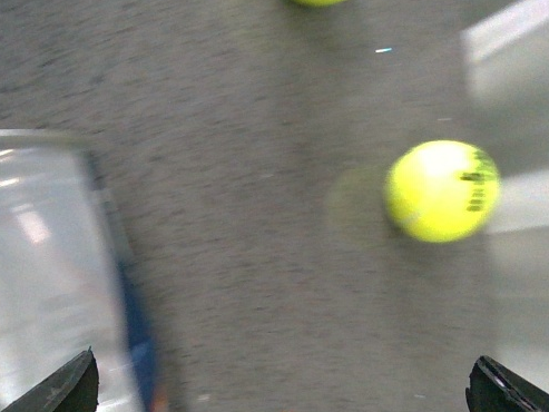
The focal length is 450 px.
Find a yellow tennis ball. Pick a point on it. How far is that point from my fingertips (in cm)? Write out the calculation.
Where the fingertips would meet: at (274, 366), depth ≈ 10.0 cm
Yellow tennis ball: at (443, 186), depth ≈ 27.6 cm
Ahead = object depth - fingertip depth = 27.6 - 10.0 = 17.6 cm
Right of the fingertips ≈ 12.0 cm
Down from the fingertips ≈ -7.3 cm
Straight-line distance = sqrt(ahead^2 + right^2 + down^2) = sqrt(17.6^2 + 12.0^2 + (-7.3)^2) = 22.5 cm
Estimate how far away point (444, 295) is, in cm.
35.5
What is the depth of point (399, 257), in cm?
33.2
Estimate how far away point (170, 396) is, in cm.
23.6
